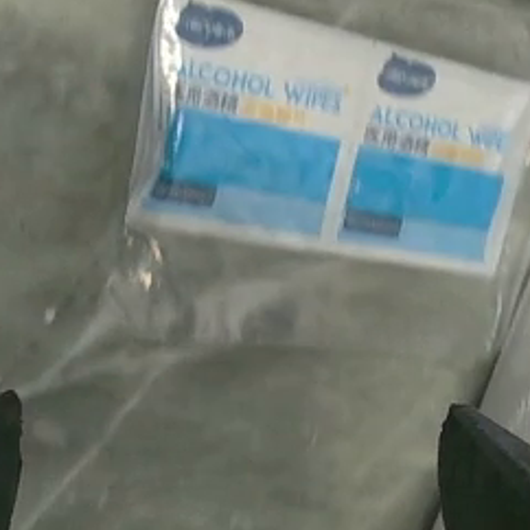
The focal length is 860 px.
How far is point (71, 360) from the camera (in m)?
0.199
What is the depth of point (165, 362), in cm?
20.8
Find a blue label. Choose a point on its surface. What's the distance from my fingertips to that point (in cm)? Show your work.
Where the fingertips would meet: pixel (227, 418), depth ≈ 14.9 cm
Blue label: pixel (209, 27), depth ≈ 17.8 cm
Forward = object depth - fingertip depth = 17.8 - 14.9 = 2.9 cm
Right of the fingertips ≈ -0.5 cm
Down from the fingertips ≈ -7.8 cm
Total distance = √(forward² + right² + down²) = √(2.9² + (-0.5)² + (-7.8)²) = 8.3 cm
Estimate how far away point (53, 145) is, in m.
0.182
